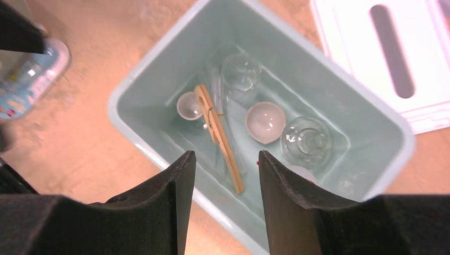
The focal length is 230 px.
**xyz of the small cup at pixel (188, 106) relative to the camera, in centimeters, axes x right, y up, z backward.**
(-6.5, 3.9, -36.2)

